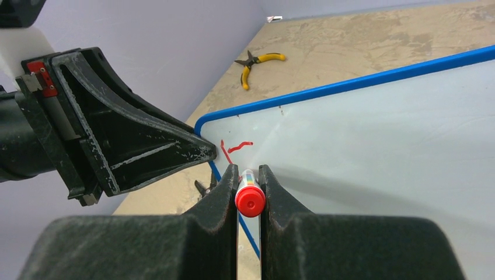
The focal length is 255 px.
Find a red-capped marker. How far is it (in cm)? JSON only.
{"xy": [250, 201], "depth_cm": 9.3}
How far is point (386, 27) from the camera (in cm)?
45.8
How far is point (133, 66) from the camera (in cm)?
53.3
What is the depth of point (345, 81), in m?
0.14
